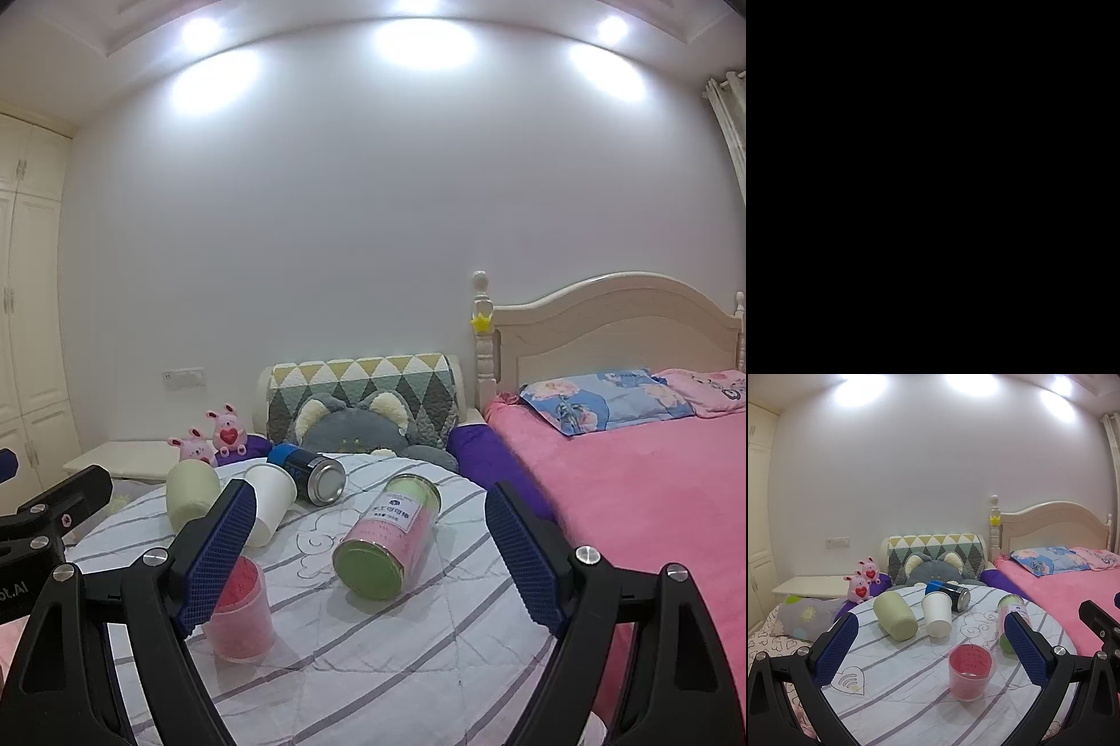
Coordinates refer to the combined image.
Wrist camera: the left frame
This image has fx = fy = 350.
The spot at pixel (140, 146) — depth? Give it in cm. 126.7
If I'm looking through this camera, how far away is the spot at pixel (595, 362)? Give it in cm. 126.8
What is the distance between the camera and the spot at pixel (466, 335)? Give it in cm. 132.2
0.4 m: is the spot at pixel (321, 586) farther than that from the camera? nope
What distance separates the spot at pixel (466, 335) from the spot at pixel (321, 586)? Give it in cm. 116.9
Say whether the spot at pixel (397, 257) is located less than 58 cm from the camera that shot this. nope
